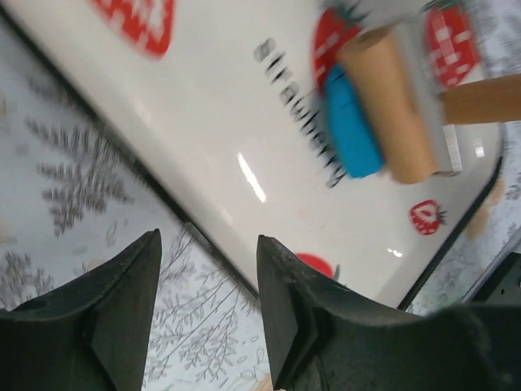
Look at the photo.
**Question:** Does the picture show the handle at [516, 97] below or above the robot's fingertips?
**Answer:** above

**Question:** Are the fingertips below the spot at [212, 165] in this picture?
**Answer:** yes

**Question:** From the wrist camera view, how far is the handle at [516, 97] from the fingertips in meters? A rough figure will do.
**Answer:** ~0.17 m

